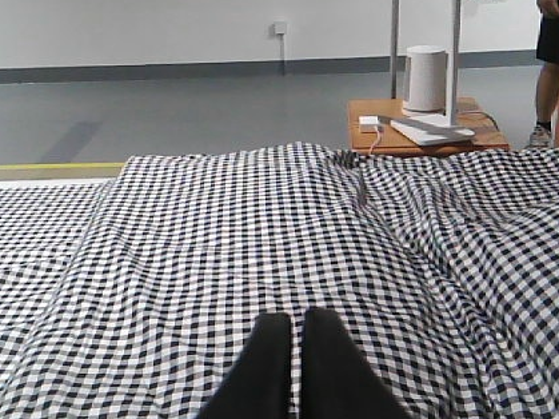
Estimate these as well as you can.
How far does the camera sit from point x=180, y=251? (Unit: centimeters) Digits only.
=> 101.8
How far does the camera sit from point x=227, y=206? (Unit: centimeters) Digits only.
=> 115.3
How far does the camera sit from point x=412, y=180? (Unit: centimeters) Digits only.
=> 130.4
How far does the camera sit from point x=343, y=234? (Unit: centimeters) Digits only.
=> 100.4
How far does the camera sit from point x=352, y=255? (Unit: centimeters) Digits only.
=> 94.0
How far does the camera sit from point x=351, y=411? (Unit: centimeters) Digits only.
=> 8.2
